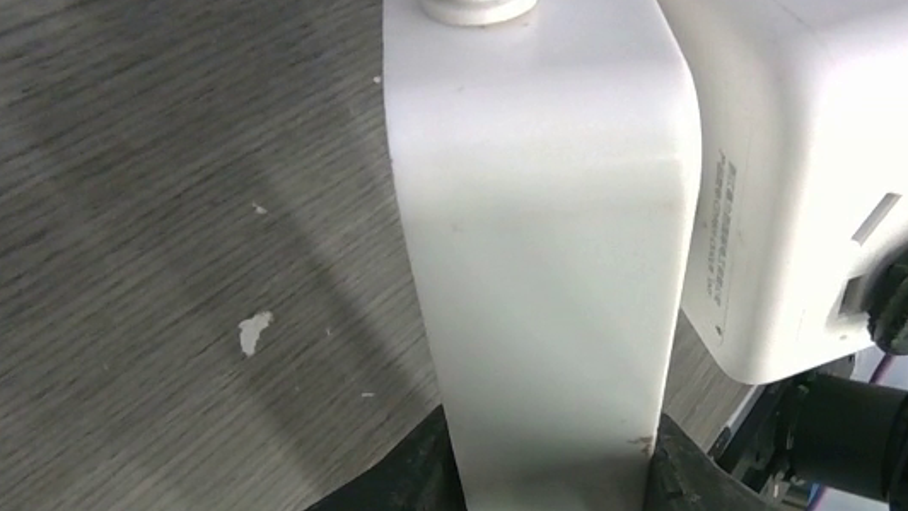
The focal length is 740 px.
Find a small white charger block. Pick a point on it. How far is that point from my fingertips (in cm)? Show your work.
Where the fingertips would meet: pixel (548, 423), depth ≈ 14.9 cm
Small white charger block: pixel (543, 132), depth ≈ 7.0 cm
Ahead = object depth - fingertip depth = 7.0 - 14.9 = -7.9 cm
Right of the fingertips ≈ 0.1 cm
Down from the fingertips ≈ -3.7 cm
Straight-line distance = √(ahead² + right² + down²) = √((-7.9)² + 0.1² + (-3.7)²) = 8.7 cm
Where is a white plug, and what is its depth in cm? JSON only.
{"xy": [905, 46], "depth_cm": 7.7}
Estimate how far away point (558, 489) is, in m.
0.12
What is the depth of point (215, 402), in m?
0.16
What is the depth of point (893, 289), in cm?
9.7
